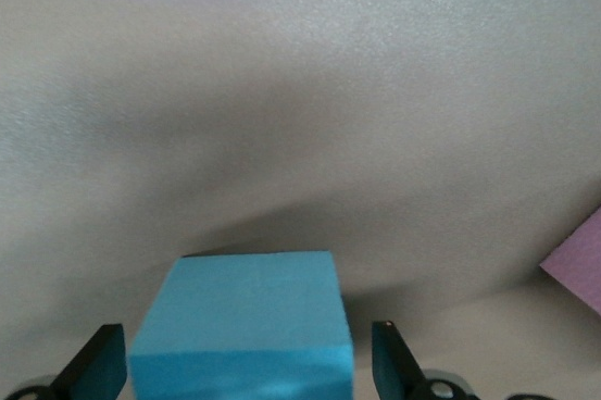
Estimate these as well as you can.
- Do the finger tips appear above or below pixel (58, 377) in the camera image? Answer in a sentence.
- In the camera image, the finger tips are above pixel (58, 377).
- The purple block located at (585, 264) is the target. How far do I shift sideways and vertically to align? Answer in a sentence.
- Adjust 11.8 centimeters to the right and 3.0 centimeters up.
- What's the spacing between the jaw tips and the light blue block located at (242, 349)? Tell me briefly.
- 5.6 centimeters away.
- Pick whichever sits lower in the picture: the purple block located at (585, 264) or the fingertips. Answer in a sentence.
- The fingertips are lower in the picture.
